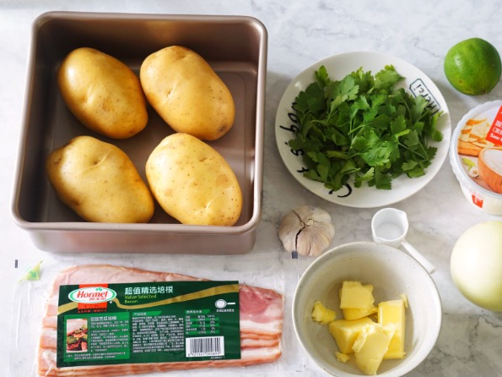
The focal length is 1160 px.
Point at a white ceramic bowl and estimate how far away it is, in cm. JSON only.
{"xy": [385, 286], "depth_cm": 100.2}
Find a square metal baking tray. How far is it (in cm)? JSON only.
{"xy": [62, 126], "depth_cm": 103.4}
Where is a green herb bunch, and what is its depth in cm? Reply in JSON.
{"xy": [363, 129], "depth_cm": 101.3}
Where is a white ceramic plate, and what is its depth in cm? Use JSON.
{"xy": [339, 72], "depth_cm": 106.9}
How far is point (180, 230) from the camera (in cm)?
94.5
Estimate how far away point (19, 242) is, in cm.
102.1
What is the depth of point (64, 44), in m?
1.03
